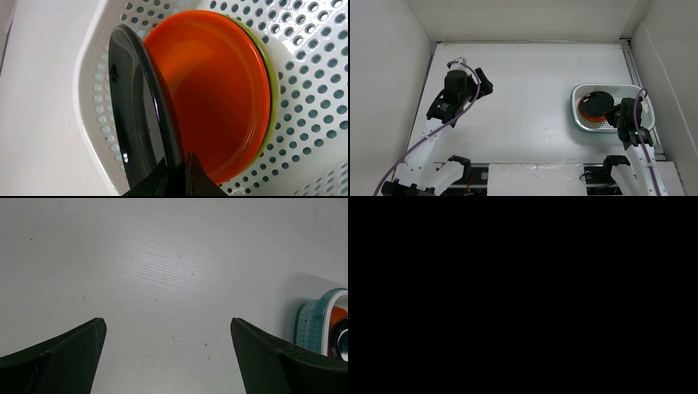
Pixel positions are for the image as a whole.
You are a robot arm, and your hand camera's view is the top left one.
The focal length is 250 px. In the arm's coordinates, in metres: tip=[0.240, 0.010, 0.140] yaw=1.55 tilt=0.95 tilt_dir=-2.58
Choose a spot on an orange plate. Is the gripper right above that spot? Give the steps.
Orange plate: at (217, 89)
Spot straight below the gripper: (239, 140)
Gap right in the image: about -0.022 m
Gap up in the image: about 0.042 m
Image right, in the arm's axes = (cos(yaw), sin(yaw)) = (cos(1.55), sin(1.55)) = (0.021, 1.000)
Image up, in the arm's axes = (-sin(yaw), cos(yaw)) = (-1.000, 0.021)
Move = gap right * image right + gap up * image up = -0.022 * (0.021, 1.000) + 0.042 * (-1.000, 0.021) = (-0.042, -0.021) m
Goal = tip + move = (0.240, 0.010) + (-0.042, -0.021) = (0.198, -0.011) m
Length of the move = sqrt((-0.042)^2 + (-0.021)^2) = 0.047 m
Lined up (within 0.02 m)? 0.047 >= 0.02, so no
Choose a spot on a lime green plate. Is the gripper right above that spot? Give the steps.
Lime green plate: at (272, 93)
Spot straight below the gripper: (239, 140)
Gap right in the image: about 0.026 m
Gap up in the image: about 0.038 m
Image right, in the arm's axes = (cos(yaw), sin(yaw)) = (cos(1.55), sin(1.55)) = (0.021, 1.000)
Image up, in the arm's axes = (-sin(yaw), cos(yaw)) = (-1.000, 0.021)
Move = gap right * image right + gap up * image up = 0.026 * (0.021, 1.000) + 0.038 * (-1.000, 0.021) = (-0.037, 0.027) m
Goal = tip + move = (0.240, 0.010) + (-0.037, 0.027) = (0.203, 0.037) m
Length of the move = sqrt((-0.037)^2 + 0.027^2) = 0.046 m
Lined up (within 0.02 m)? 0.046 >= 0.02, so no
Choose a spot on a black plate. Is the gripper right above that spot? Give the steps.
Black plate: at (135, 109)
Spot straight below the gripper: (239, 140)
Gap right in the image: about -0.066 m
Gap up in the image: about 0.027 m
Image right, in the arm's axes = (cos(yaw), sin(yaw)) = (cos(1.55), sin(1.55)) = (0.021, 1.000)
Image up, in the arm's axes = (-sin(yaw), cos(yaw)) = (-1.000, 0.021)
Move = gap right * image right + gap up * image up = -0.066 * (0.021, 1.000) + 0.027 * (-1.000, 0.021) = (-0.028, -0.065) m
Goal = tip + move = (0.240, 0.010) + (-0.028, -0.065) = (0.212, -0.055) m
Length of the move = sqrt((-0.028)^2 + (-0.065)^2) = 0.071 m
Lined up (within 0.02 m)? 0.071 >= 0.02, so no
